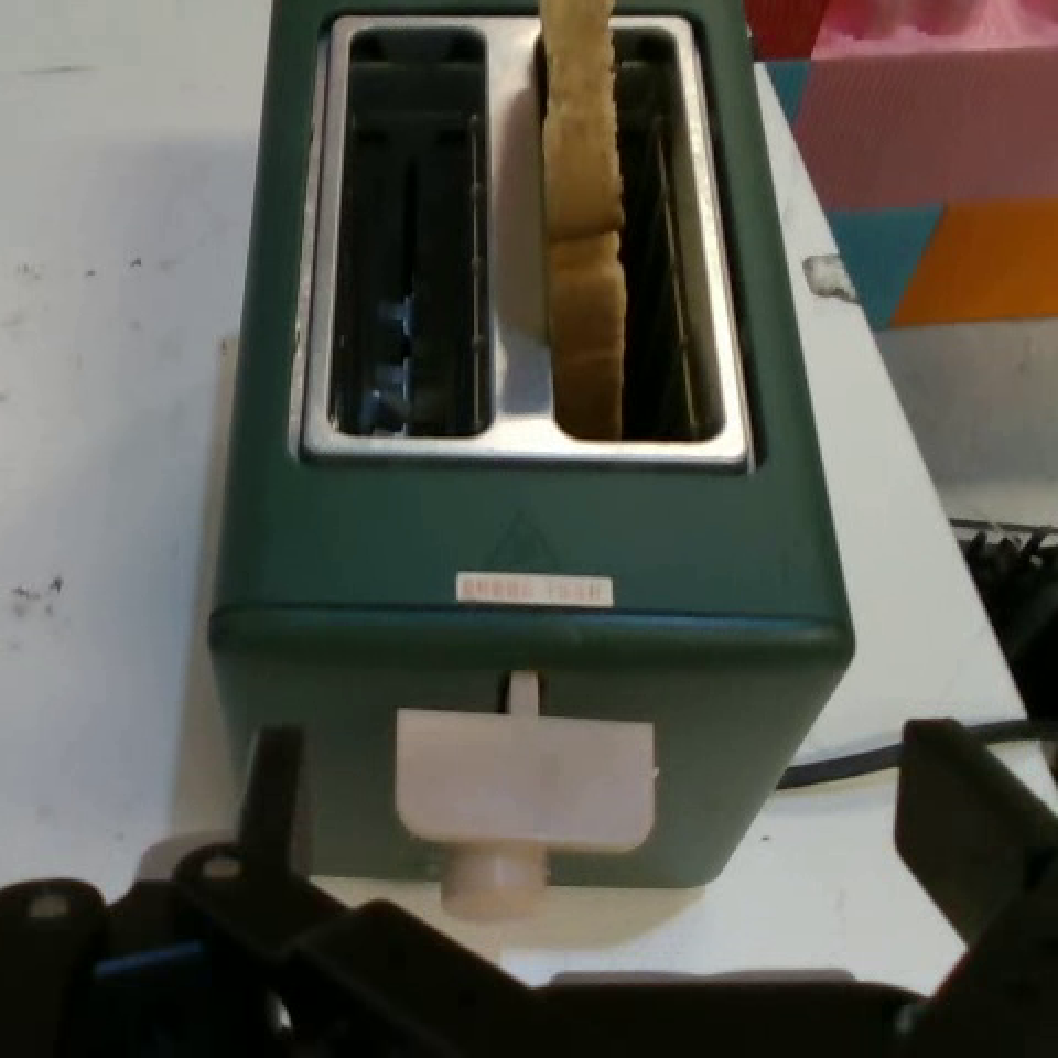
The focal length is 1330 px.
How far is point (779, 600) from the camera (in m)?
0.257
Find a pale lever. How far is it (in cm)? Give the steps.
Position in the image: (527, 776)
Opposite edges: (408, 830), (653, 747)
Apparent size = √((653 - 408)² + (830 - 747)²) = 259 px
True size ≈ 5.1 cm
Distance from the camera = focal length · true size / apparent size = 1330 · 5.1 / 259 = 26.2 cm
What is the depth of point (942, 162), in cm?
105.2
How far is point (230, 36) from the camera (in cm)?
60.2
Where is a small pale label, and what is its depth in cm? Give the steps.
Position in the image: (534, 591)
Opposite edges: (455, 587), (611, 592)
Apparent size = √((611 - 455)² + (592 - 587)²) = 156 px
True size ≈ 3.0 cm
Distance from the camera = focal length · true size / apparent size = 1330 · 3.0 / 156 = 25.6 cm
